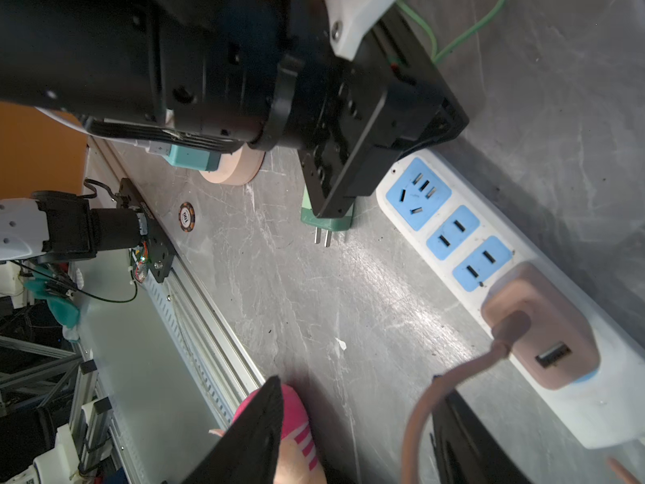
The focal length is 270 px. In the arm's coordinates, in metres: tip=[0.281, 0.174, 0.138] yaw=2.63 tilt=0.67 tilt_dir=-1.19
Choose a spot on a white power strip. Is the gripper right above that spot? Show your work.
White power strip: at (621, 402)
Going straight down, the gripper lands at: (447, 299)
Gap right in the image ≈ 0.092 m
Gap up in the image ≈ -0.027 m
Image right, in the arm's axes = (cos(yaw), sin(yaw)) = (cos(2.63), sin(2.63)) = (-0.872, 0.490)
Image up, in the arm's axes = (-sin(yaw), cos(yaw)) = (-0.490, -0.872)
Move = gap right × image right + gap up × image up = 0.092 × (-0.872, 0.490) + (-0.027) × (-0.490, -0.872) = (-0.067, 0.069) m
Goal = tip + move = (0.281, 0.174) + (-0.067, 0.069) = (0.214, 0.243) m
Distance to move = √((-0.067)² + 0.069²) = 0.096 m
Lined up (within 0.02 m)? 0.096 ≥ 0.02, so no
